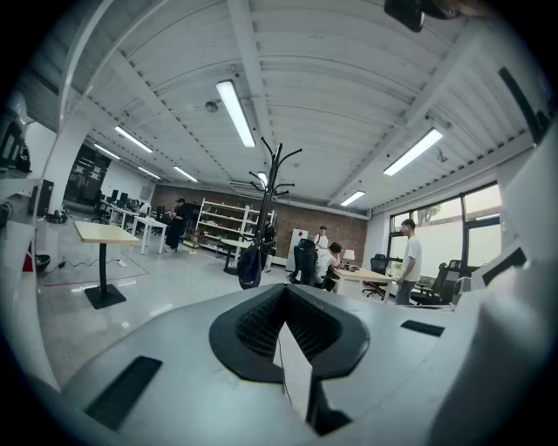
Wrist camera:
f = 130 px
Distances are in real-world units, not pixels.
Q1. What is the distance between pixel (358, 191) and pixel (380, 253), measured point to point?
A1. 2.60 meters

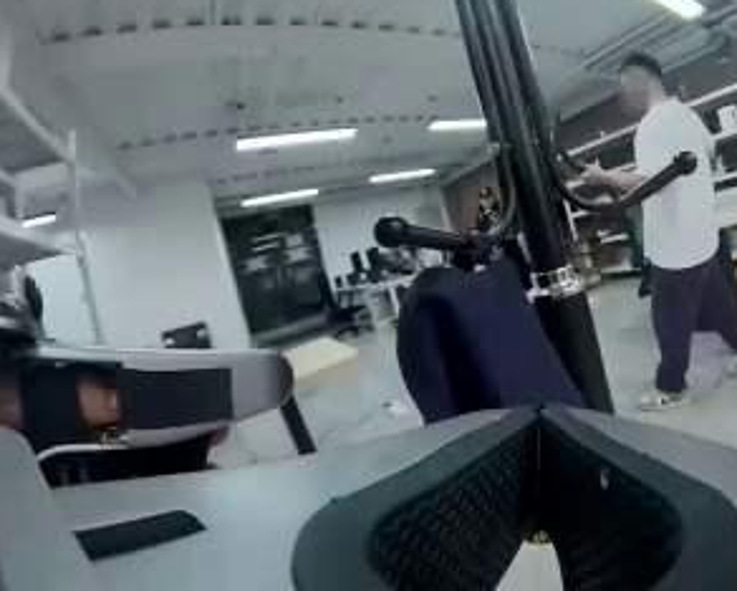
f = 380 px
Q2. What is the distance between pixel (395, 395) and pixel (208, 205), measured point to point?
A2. 3.71 meters

